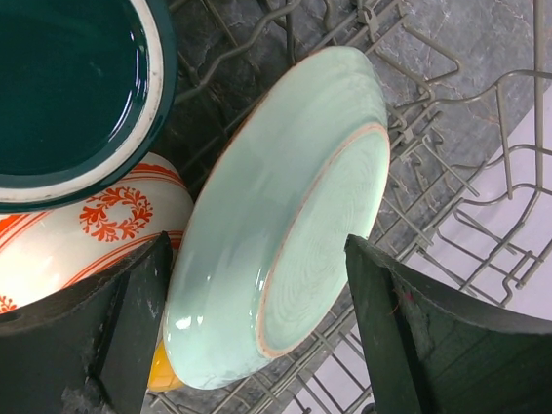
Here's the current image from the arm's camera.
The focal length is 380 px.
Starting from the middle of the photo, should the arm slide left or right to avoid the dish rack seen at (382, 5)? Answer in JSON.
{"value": "left"}
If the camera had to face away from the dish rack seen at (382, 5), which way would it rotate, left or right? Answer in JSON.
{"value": "left"}
